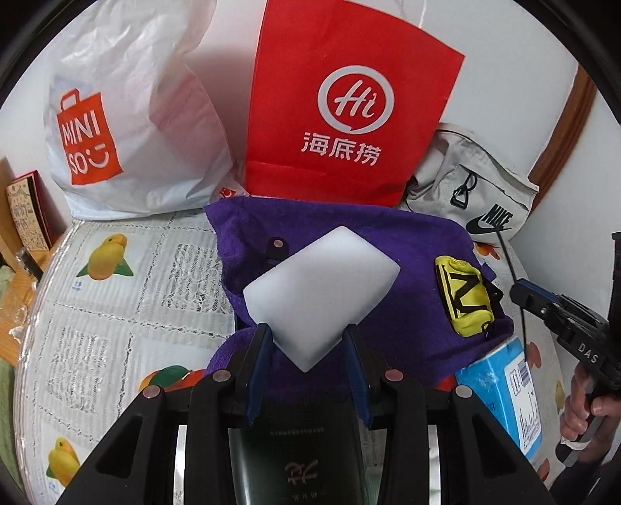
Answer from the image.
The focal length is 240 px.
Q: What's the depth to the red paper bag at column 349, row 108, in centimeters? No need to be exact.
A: 22 centimeters
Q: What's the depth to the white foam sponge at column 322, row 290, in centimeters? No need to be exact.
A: 12 centimeters
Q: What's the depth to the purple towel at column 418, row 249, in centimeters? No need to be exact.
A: 31 centimeters
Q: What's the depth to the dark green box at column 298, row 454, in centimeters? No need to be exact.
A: 10 centimeters
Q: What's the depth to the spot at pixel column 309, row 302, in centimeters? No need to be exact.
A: 11 centimeters
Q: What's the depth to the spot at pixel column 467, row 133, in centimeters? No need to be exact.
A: 25 centimeters
